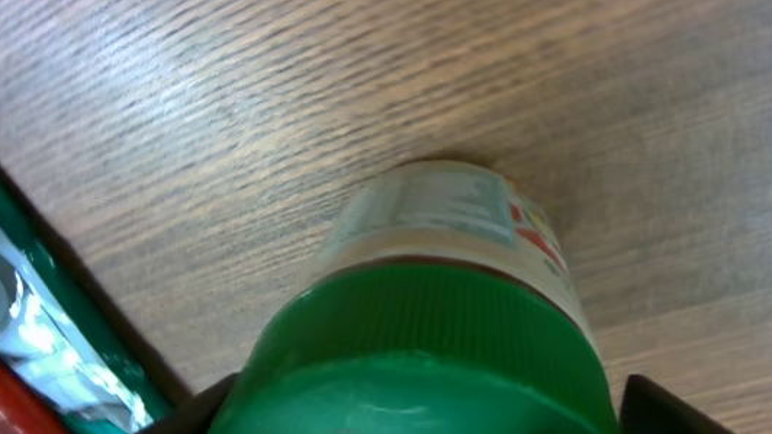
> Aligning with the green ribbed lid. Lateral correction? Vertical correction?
Go 0.002 m left and 0.027 m up.
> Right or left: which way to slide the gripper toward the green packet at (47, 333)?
Left, as far as I can tell.
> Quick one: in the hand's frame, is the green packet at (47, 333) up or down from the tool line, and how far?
Move the gripper 0.025 m down.
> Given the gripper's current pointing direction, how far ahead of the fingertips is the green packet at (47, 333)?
About 0.052 m, forward only.
